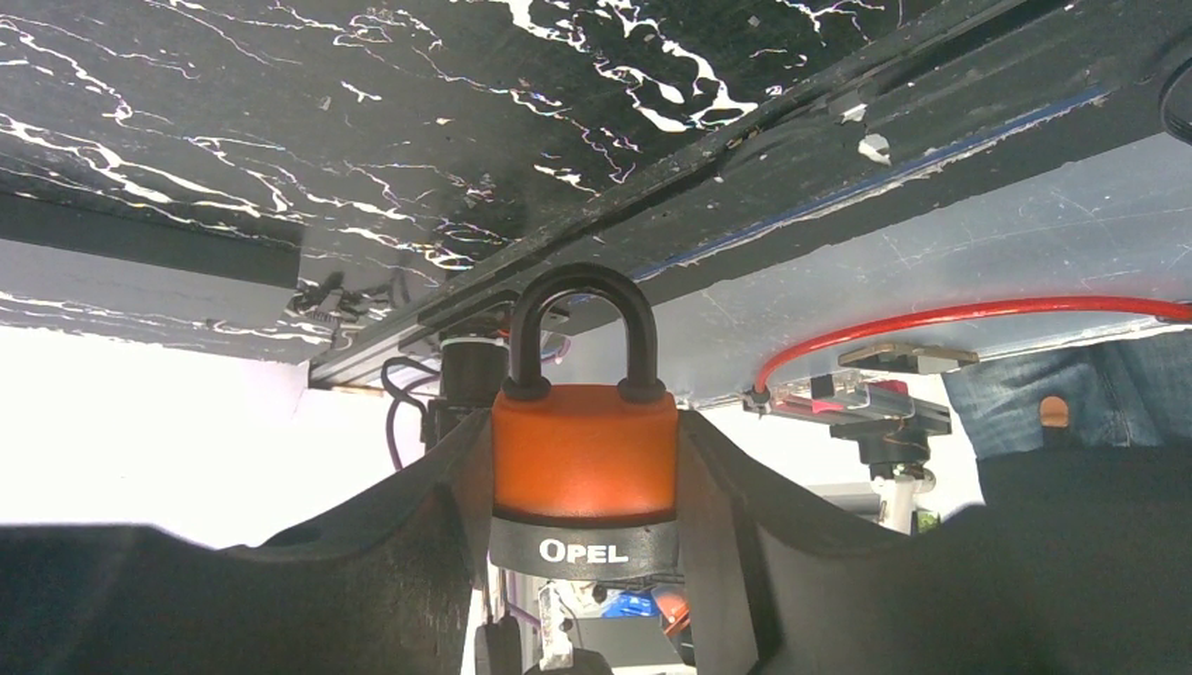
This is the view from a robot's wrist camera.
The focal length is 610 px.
Q1. What does the padlock measure lengthwise?
A1. About 7.1 cm

Q2. Tell me the distance from the camera to the padlock.
A2. About 13.3 cm

Q3. teleop here, will the padlock fit between the pads at 1.7 cm open?
A3. No

Q4. Tell me the distance from the viewpoint to the shackle.
A4. About 13.3 cm

